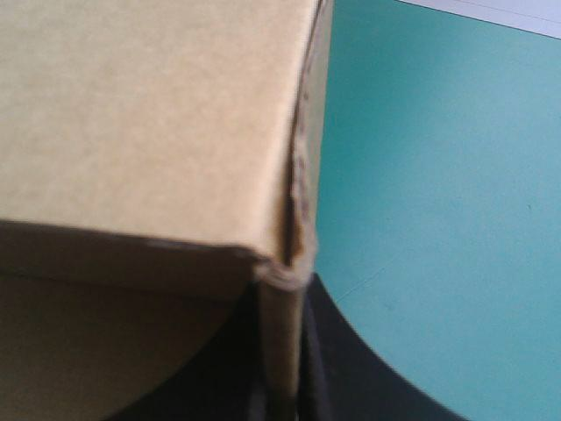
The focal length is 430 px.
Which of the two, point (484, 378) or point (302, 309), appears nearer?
point (302, 309)

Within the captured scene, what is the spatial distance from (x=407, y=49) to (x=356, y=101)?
0.093 meters

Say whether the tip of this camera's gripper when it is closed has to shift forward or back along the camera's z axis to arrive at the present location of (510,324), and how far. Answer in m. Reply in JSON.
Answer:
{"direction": "forward", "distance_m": 0.114}

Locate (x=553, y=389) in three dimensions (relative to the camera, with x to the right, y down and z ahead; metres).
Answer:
(0.135, 0.098, 0.215)

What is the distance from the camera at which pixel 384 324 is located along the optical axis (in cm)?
23.8

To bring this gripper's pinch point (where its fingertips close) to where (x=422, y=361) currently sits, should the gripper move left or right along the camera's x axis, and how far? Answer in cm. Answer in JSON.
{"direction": "right", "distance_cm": 7.2}

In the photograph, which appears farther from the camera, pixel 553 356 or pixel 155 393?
pixel 553 356

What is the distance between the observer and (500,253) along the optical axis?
264 millimetres

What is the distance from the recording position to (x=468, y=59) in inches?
15.64

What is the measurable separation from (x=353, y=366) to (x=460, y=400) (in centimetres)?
17.2

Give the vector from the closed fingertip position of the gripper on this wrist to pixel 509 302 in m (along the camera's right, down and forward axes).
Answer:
(0.127, 0.030, 0.122)

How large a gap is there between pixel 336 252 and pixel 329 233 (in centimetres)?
1.4

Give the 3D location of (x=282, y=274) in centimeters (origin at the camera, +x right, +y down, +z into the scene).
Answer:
(0.1, 2.0, 10.5)

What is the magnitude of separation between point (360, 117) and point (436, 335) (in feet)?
0.594

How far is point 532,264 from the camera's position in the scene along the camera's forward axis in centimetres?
25.9

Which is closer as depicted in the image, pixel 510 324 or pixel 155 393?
pixel 155 393

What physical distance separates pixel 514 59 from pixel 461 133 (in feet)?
0.396

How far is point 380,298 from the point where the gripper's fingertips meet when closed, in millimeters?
140

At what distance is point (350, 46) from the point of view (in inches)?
16.45

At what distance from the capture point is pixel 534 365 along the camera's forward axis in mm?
222

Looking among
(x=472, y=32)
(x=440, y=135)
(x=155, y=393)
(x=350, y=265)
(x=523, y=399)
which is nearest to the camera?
(x=155, y=393)

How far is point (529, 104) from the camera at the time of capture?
35.3 cm

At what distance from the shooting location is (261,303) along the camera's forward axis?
9.9 centimetres

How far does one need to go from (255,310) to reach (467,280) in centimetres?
19.7

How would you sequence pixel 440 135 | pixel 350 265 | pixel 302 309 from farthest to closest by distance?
pixel 440 135 → pixel 350 265 → pixel 302 309

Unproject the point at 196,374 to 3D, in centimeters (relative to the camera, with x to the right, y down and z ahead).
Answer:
(-1.4, 3.0, 7.2)

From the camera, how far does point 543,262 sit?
25.9 cm
